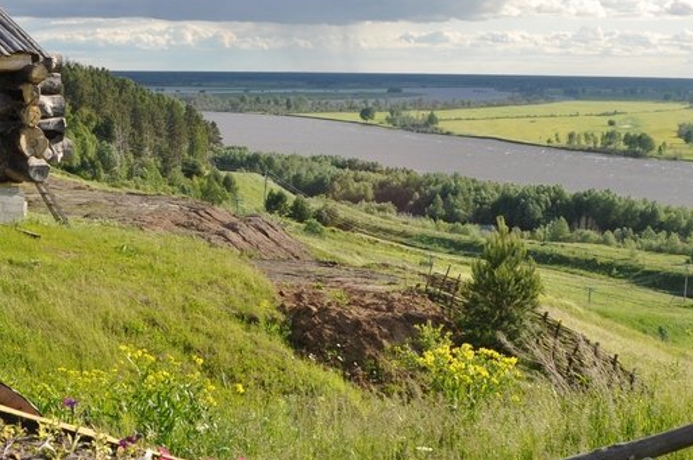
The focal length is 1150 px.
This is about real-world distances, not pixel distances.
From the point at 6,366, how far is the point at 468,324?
40.8ft

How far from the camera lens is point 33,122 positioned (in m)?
19.8

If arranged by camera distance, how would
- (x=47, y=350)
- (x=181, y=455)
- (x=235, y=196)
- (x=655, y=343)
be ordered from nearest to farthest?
1. (x=181, y=455)
2. (x=47, y=350)
3. (x=655, y=343)
4. (x=235, y=196)

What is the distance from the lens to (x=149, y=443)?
6236 millimetres

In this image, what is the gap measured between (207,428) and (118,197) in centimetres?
2493

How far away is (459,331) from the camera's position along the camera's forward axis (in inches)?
943

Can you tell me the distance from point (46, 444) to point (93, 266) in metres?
13.8

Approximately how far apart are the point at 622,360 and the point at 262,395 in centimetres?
1584

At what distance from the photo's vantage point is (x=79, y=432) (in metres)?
5.47

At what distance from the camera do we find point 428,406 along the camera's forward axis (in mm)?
9244

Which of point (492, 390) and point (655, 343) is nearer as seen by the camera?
point (492, 390)

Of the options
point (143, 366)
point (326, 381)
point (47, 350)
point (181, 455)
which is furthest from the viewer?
point (326, 381)

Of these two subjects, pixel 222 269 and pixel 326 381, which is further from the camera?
pixel 222 269

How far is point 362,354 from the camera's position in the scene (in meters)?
19.7

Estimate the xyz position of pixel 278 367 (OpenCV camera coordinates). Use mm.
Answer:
(-1032, 2102, 17426)

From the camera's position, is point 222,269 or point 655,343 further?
point 655,343

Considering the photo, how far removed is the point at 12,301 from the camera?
50.3 ft

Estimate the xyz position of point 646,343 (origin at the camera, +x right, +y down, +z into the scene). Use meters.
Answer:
(10.21, 3.93, 40.60)

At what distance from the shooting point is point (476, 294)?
24.5 meters

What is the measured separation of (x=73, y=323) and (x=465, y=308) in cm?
1101

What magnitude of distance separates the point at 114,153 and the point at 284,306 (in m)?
47.1

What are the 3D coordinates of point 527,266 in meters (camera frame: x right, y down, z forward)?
(3.80, 0.79, 24.92)

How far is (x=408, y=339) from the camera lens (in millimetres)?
21417
